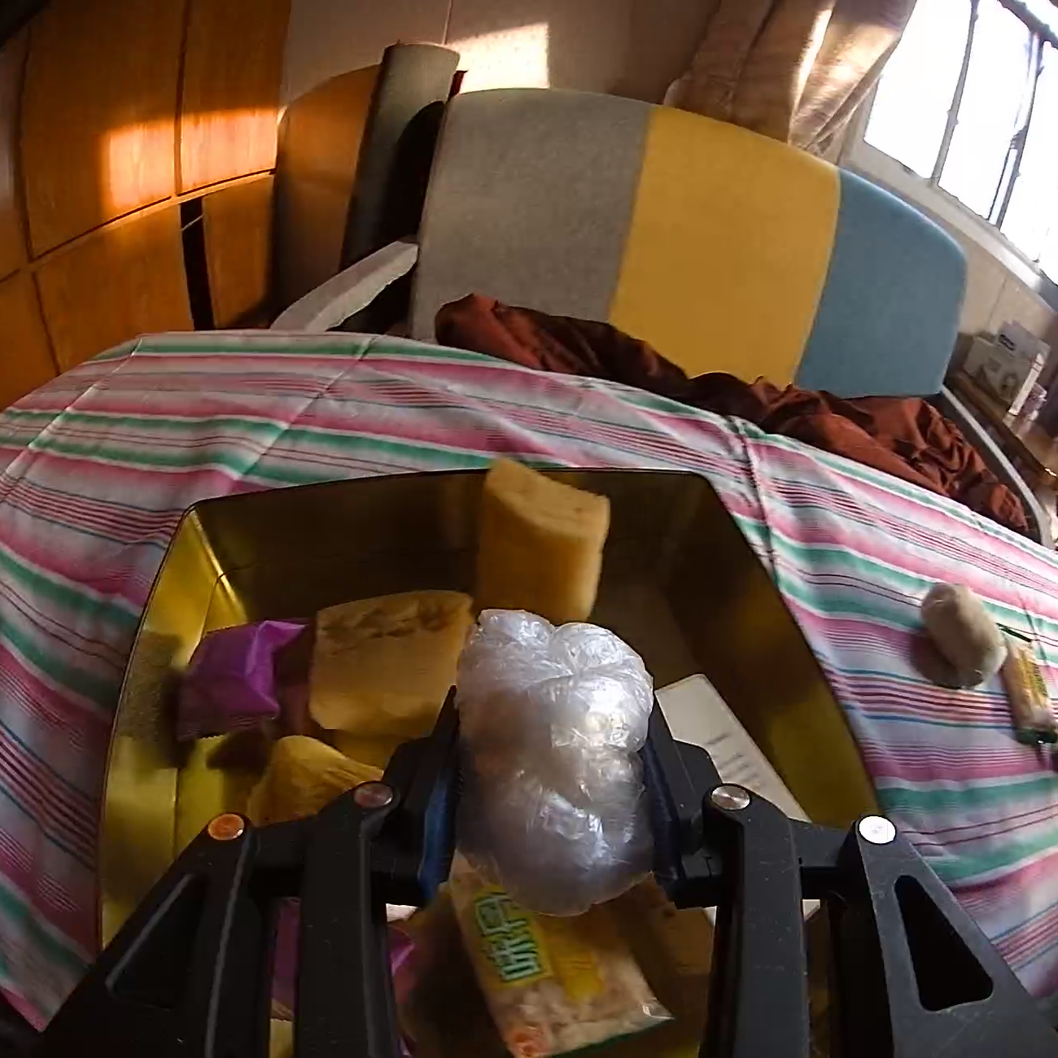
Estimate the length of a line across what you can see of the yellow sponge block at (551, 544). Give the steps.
Actual size ≈ 5.5 cm
Endpoints: (478, 533), (602, 552)
Size in the image = sqrt((602 - 478)^2 + (552 - 533)^2) = 125 px
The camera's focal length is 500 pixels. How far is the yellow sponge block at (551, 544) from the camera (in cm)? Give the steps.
Depth = focal length * actual size / size in the image = 500 * 5.5 / 125 = 22.0 cm
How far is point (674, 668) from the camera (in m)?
0.236
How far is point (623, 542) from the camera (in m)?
0.282
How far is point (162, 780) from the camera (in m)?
0.146
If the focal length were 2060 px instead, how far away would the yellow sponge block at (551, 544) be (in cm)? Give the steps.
Depth = focal length * actual size / size in the image = 2060 * 5.5 / 125 = 90.6 cm
